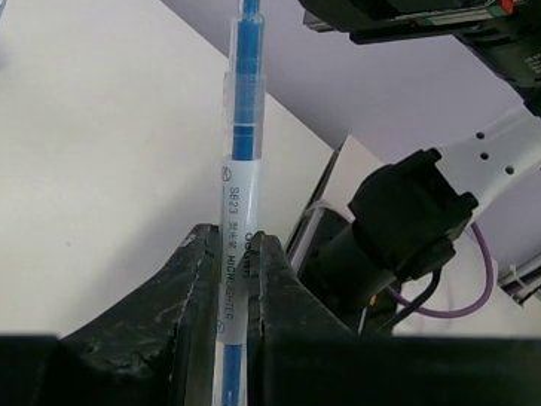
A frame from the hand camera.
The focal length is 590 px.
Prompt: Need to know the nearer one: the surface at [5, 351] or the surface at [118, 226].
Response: The surface at [5, 351].

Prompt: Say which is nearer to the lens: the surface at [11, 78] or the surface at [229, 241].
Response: The surface at [229, 241].

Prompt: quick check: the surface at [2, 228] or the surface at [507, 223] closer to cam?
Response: The surface at [2, 228].

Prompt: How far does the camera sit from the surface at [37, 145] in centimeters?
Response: About 43.8 centimetres.

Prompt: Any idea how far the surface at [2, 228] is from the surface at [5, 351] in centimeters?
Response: About 37.3 centimetres.

